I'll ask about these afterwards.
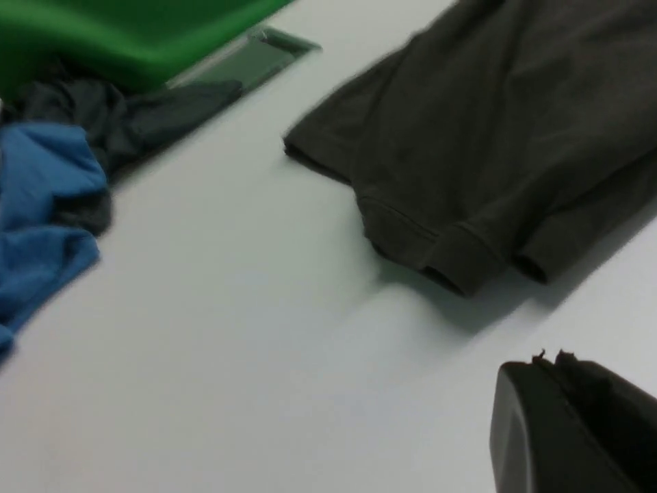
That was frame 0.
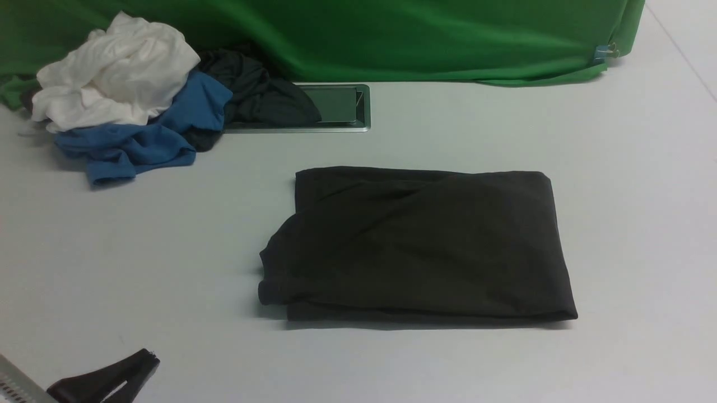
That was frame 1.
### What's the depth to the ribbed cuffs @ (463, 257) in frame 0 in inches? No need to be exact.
11 inches

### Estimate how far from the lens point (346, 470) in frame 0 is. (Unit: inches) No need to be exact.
10 inches

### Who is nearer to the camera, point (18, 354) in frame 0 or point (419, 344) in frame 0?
point (419, 344) in frame 0

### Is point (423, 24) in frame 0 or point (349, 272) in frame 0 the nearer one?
point (349, 272) in frame 0

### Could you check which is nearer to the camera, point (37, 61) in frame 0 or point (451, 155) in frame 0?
point (451, 155) in frame 0

